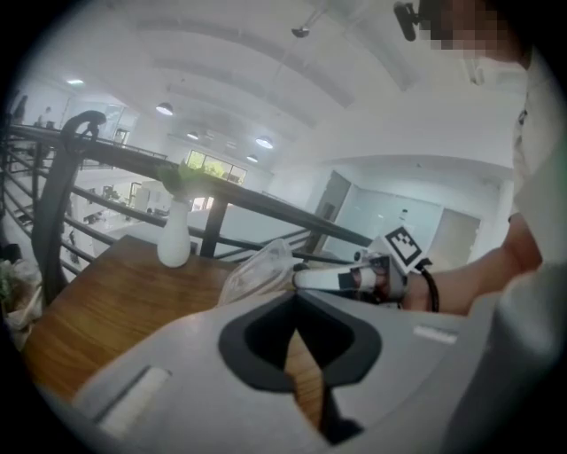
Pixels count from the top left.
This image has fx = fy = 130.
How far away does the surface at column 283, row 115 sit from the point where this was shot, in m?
3.54
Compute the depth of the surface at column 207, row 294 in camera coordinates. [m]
0.31
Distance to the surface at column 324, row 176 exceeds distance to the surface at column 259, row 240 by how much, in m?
1.26
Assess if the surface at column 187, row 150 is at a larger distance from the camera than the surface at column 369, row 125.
yes
